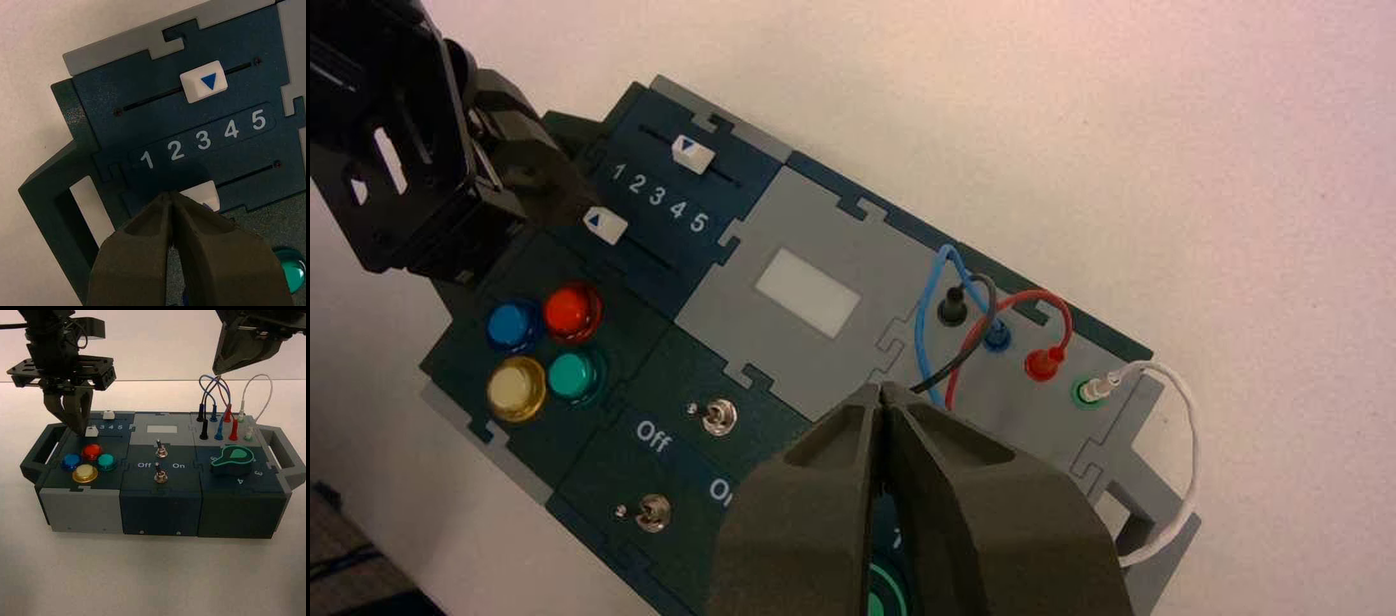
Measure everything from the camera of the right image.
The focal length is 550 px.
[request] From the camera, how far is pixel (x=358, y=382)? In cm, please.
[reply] About 39.8 cm
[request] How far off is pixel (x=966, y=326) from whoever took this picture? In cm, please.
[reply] About 24.8 cm
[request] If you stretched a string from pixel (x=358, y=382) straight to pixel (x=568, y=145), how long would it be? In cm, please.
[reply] About 26.2 cm
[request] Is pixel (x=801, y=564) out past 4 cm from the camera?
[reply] Yes
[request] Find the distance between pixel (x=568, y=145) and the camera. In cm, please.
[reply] About 31.6 cm
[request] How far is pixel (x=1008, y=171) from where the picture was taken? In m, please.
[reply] About 0.362 m
